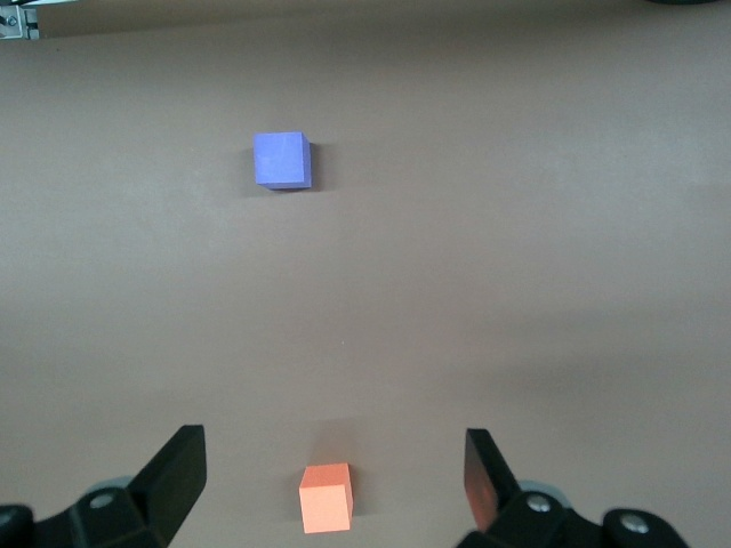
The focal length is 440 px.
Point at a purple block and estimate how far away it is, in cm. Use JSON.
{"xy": [282, 158], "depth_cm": 53.0}
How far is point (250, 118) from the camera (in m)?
0.585
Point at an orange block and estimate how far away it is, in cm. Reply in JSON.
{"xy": [326, 498], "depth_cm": 57.3}
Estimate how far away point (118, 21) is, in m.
0.576
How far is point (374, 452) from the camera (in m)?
0.624
